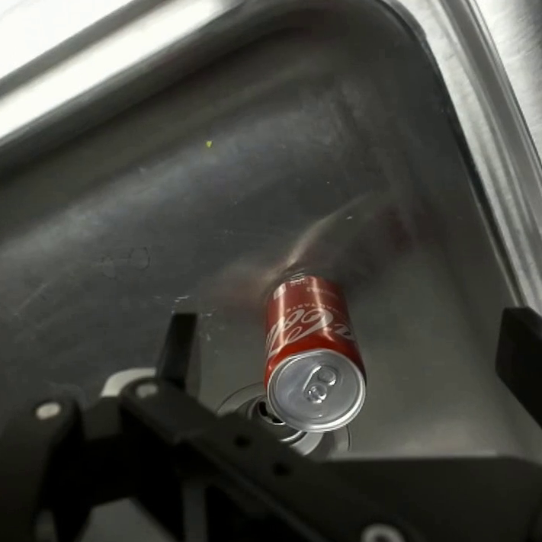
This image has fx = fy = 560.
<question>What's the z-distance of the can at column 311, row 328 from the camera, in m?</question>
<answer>0.319 m</answer>
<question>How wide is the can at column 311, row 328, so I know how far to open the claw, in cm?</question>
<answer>5.4 cm</answer>
